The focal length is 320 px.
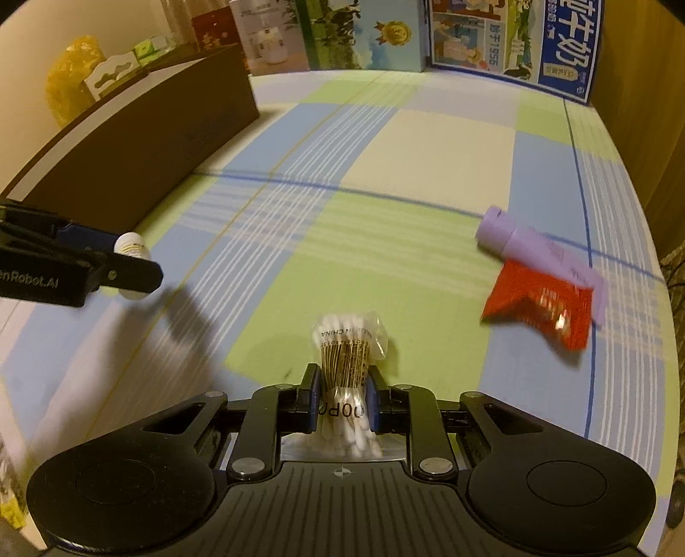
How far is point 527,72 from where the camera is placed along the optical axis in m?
0.347

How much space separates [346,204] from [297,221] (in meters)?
0.042

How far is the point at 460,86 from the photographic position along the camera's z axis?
1.219ft

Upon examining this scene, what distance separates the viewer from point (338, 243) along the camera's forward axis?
232mm

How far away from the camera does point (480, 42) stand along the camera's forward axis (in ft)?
1.139

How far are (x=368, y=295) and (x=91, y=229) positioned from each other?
0.202 m

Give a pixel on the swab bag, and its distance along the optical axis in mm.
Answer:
(348, 342), 136 mm

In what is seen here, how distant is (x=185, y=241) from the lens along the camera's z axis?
0.262 metres

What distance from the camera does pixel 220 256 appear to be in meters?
0.244

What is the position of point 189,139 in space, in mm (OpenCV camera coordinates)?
(-172, -179, 306)

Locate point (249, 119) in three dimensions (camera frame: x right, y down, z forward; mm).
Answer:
(-122, -236, 371)

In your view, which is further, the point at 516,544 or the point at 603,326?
the point at 603,326

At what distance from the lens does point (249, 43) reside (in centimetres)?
44.7

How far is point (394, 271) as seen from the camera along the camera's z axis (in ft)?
0.694

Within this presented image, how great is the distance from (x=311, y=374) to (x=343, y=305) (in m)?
0.089

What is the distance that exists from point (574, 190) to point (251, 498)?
329 millimetres

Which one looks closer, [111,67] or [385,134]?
[385,134]

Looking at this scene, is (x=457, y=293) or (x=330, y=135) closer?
(x=457, y=293)
